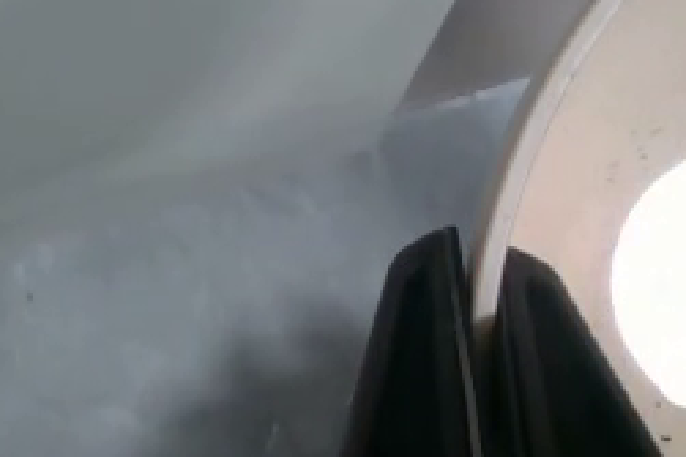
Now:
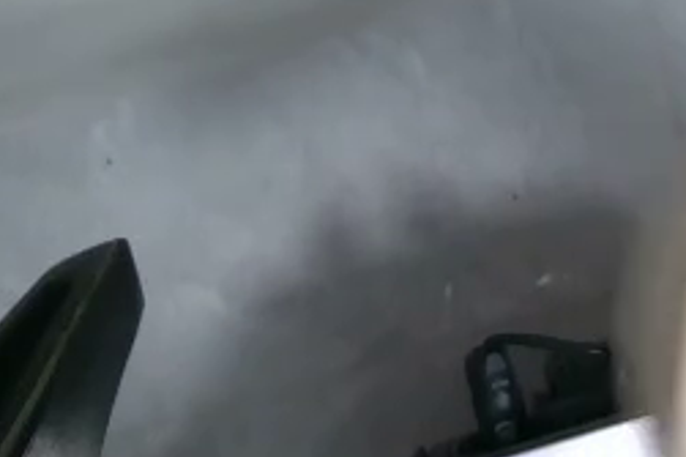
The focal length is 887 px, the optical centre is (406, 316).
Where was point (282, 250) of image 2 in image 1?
[194, 370]
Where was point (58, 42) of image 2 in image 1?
[64, 185]
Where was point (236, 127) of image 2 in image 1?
[149, 262]
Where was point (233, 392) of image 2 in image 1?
out of view
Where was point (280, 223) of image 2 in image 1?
[191, 346]
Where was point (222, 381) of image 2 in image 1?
out of view
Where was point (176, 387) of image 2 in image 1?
out of view
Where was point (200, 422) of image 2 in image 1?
out of view
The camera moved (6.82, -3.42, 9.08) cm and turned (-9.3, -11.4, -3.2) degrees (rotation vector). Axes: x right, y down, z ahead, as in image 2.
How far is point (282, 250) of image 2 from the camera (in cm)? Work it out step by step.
Same point in image 1: (194, 370)
Lens distortion: small
Without the rotation = (194, 370) rotated by (9.3, 11.4, 3.2) degrees = (376, 219)
Disparity in x = 376 - 282 = 94 px
Pixels from centre = 376 - 406 = -30 px
Depth = (focal length × move right - pixels from centre × move ahead) / disparity = (887 × 6.82 - (-30) × 9.08) / 94 = (6049.34 - (-272.4)) / 94 = 6321.74 / 94 = 67.3 cm
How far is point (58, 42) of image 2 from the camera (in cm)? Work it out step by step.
Same point in image 1: (64, 185)
Lens distortion: small
Without the rotation = (64, 185) rotated by (9.3, 11.4, 3.2) degrees = (257, 30)
Disparity in x = 257 - 58 = 199 px
Pixels from centre = 257 - 406 = -149 px
Depth = (focal length × move right - pixels from centre × move ahead) / disparity = (887 × 6.82 - (-149) × 9.08) / 199 = (6049.34 - (-1352.92)) / 199 = 7402.26 / 199 = 37.2 cm
